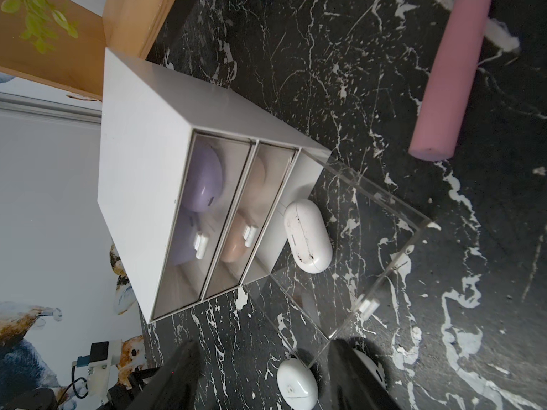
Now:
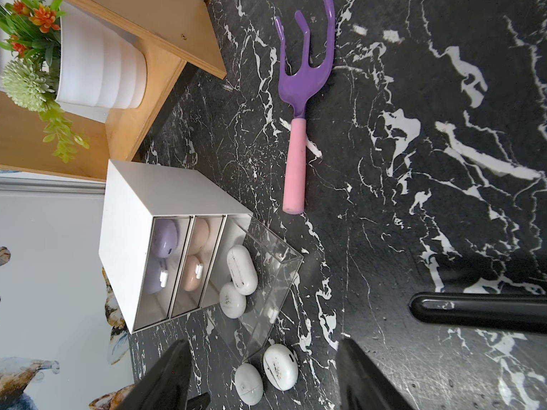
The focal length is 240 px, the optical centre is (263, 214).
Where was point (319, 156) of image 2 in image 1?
[511, 48]
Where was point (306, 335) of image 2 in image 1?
[409, 349]
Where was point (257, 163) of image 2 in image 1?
[350, 71]
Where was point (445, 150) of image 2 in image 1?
out of view
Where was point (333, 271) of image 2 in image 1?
[494, 266]
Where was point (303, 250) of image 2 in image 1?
[431, 223]
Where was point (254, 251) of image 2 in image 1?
[327, 213]
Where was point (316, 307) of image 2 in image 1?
[439, 315]
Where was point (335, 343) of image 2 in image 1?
[470, 375]
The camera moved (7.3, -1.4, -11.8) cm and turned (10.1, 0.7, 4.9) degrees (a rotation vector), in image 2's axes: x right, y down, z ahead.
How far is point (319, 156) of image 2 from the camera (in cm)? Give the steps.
Match in image 1: (511, 48)
Lens distortion: small, but non-square pixels can throw off triangulation
Depth ≈ 27.7 cm
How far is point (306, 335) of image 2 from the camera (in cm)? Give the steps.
Match in image 1: (409, 349)
Lens distortion: small, but non-square pixels can throw off triangulation
Depth ≈ 29.3 cm
